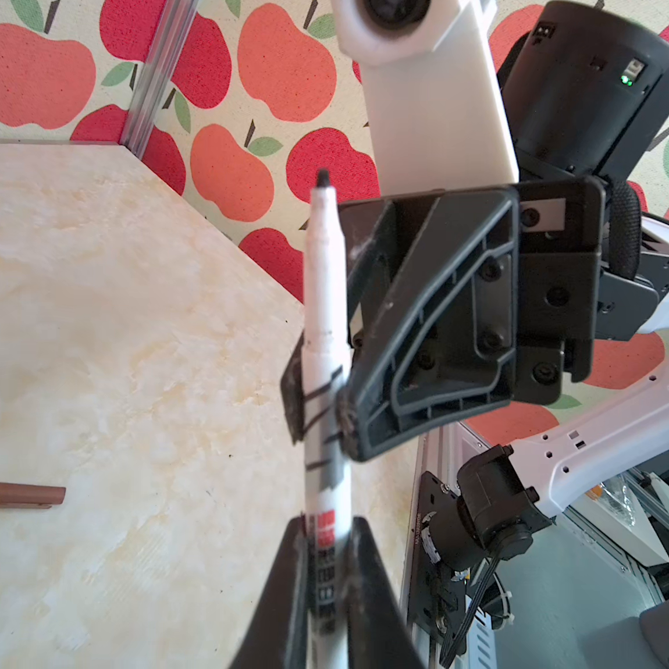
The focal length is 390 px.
What's the range from the camera to the white-barrelled pen in centimetres? Format: JSON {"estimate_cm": 7.9}
From the end effector's own viewpoint, up or down to point at the white-barrelled pen? Format: JSON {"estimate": "up"}
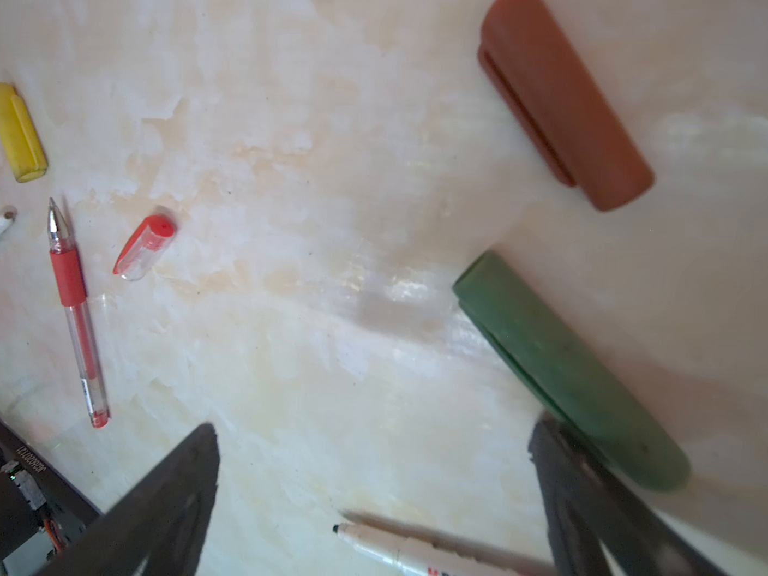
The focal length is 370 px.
What's the range from the camera to the yellow cap in centimetres? Format: JSON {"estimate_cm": 17.1}
From the end effector's own viewpoint, up or down to point at the white pen seen at column 408, row 554? Format: JSON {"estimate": "down"}
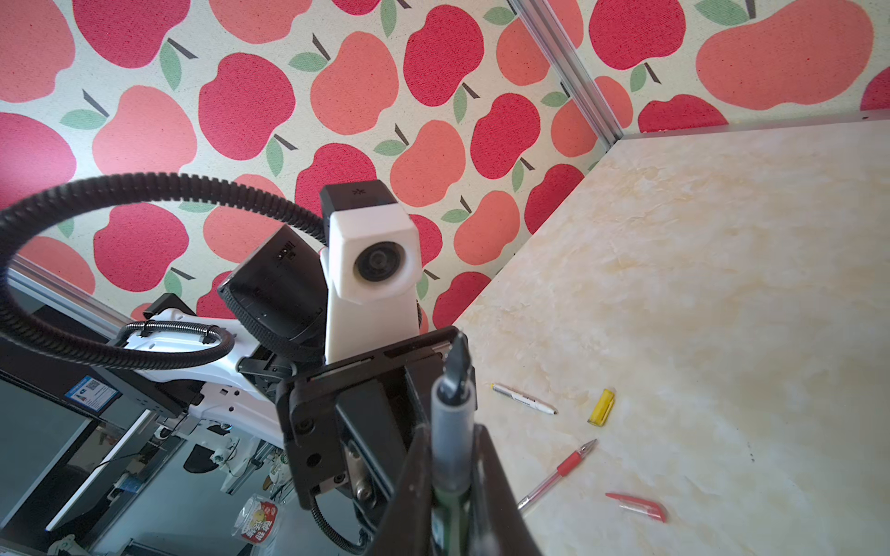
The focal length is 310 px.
What's the range from the camera to the white pen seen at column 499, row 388 in centimetres? Format: JSON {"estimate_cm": 49.8}
